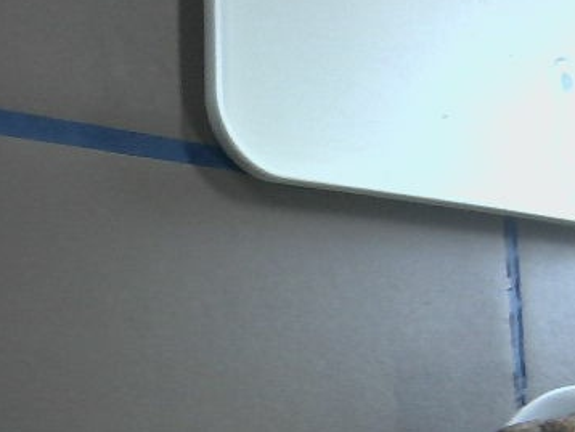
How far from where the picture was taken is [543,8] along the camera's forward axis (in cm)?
49.5

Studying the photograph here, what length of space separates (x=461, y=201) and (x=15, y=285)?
227 mm

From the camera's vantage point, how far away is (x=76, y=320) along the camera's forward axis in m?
0.266

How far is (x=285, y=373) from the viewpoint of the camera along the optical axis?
318 millimetres

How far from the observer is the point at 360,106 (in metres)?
0.376

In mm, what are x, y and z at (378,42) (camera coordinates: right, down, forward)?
(45, -87, 394)

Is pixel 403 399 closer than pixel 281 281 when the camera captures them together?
No

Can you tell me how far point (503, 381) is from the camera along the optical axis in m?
0.403

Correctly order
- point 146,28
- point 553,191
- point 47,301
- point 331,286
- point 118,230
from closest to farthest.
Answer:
point 47,301, point 118,230, point 146,28, point 331,286, point 553,191

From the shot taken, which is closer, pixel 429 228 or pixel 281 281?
pixel 281 281

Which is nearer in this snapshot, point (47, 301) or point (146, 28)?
point (47, 301)

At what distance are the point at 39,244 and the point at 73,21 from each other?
9.0cm

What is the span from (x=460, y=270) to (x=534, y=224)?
0.072 metres

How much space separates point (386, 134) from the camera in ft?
1.257

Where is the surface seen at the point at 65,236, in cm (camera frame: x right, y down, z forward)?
(-8.2, 0.7, 27.0)

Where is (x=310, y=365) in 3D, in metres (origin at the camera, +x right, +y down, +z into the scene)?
(0.010, 0.066, 0.327)

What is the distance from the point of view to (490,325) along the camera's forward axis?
0.406 metres

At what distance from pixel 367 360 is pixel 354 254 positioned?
1.96 inches

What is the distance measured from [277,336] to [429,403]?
96 millimetres

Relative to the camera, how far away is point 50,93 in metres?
0.278

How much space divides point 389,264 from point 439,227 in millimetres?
43

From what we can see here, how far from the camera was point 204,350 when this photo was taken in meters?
0.296

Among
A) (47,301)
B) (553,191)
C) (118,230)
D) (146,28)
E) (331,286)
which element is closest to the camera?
(47,301)
